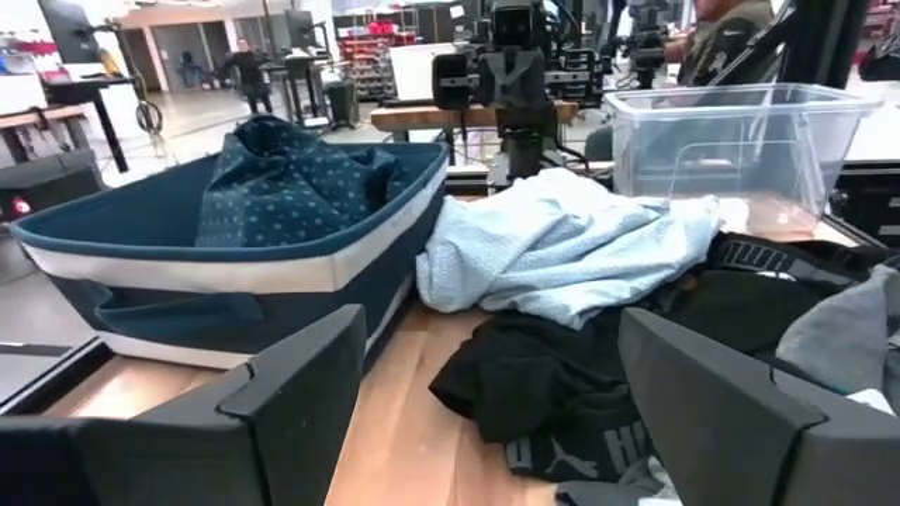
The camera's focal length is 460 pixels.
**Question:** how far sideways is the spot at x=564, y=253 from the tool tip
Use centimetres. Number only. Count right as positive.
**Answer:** 8.8

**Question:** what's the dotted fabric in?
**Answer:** the striped fabric basket

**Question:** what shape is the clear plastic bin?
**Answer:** it's a rectangular open-top box with sides that taper in toward the bottom.

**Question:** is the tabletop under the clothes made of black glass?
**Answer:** no, it's light brown wood

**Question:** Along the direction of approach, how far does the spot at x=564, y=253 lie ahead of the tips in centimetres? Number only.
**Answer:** 28.8

